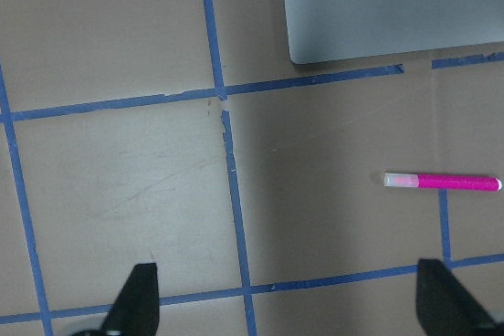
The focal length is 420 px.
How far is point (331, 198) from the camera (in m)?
0.490
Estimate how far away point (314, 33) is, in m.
0.455
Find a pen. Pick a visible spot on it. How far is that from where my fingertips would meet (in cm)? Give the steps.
Where the fingertips would meet: at (284, 270), depth ≈ 16.0 cm
Pen: at (442, 183), depth ≈ 47.9 cm
Forward = object depth − fingertip depth = 47.9 − 16.0 = 31.9 cm
Right of the fingertips ≈ 20.3 cm
Down from the fingertips ≈ 1.5 cm
Total distance = √(forward² + right² + down²) = √(31.9² + 20.3² + 1.5²) = 37.8 cm
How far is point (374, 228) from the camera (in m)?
0.496
